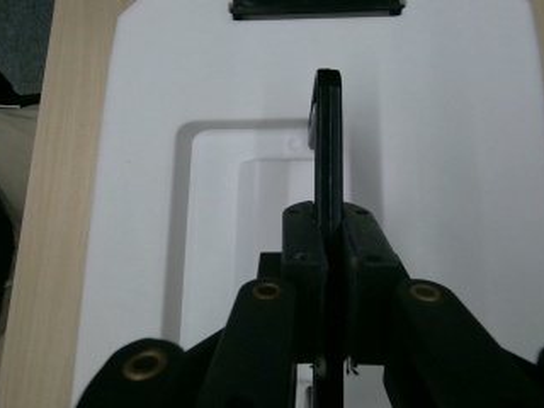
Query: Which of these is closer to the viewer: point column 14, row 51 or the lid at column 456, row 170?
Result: lid at column 456, row 170
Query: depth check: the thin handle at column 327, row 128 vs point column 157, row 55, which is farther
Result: point column 157, row 55
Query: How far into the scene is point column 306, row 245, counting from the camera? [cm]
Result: 8.1
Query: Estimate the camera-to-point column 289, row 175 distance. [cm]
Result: 12.9
